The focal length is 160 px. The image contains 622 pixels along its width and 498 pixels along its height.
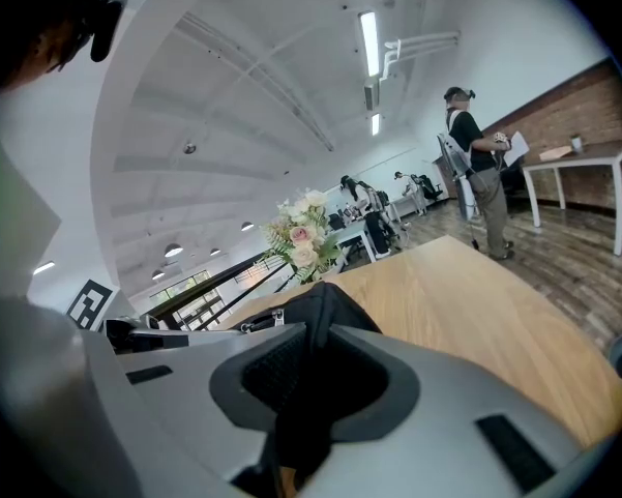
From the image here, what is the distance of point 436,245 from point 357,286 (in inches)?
12.93

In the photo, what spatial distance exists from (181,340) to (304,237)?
20.9cm

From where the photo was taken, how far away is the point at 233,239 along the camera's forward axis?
589.7 centimetres

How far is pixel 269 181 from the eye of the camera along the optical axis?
18.624 feet

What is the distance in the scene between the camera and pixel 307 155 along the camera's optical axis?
5.104m

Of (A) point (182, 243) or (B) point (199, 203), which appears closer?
(B) point (199, 203)

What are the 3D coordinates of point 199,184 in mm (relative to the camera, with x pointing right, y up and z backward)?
(-2993, 1707, -3510)

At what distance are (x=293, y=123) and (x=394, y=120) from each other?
10.310 ft

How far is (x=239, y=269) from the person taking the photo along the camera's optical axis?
48.39 inches

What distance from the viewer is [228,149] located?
3036 mm

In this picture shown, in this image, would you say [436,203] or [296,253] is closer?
[296,253]

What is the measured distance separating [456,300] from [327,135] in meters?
5.227

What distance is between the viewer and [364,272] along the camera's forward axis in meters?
0.588

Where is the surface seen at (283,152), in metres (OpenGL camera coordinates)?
(-0.864, 2.922, -4.277)

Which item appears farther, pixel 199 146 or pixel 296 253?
pixel 199 146

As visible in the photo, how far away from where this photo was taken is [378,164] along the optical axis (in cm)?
468.5

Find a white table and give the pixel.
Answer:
[590,153]

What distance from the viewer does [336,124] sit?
372.1 centimetres
